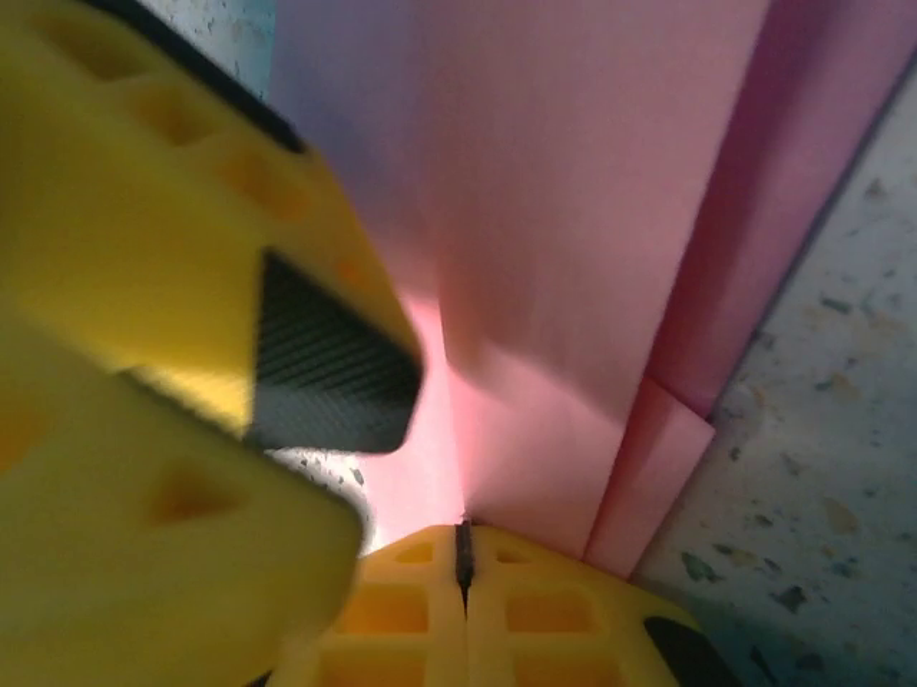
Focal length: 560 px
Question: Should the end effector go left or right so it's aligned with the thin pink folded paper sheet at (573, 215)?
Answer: Pretty sure it's right.

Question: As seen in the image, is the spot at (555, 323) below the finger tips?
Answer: No.

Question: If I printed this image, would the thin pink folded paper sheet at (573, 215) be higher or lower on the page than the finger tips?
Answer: In the image, the thin pink folded paper sheet at (573, 215) appears higher than the finger tips.

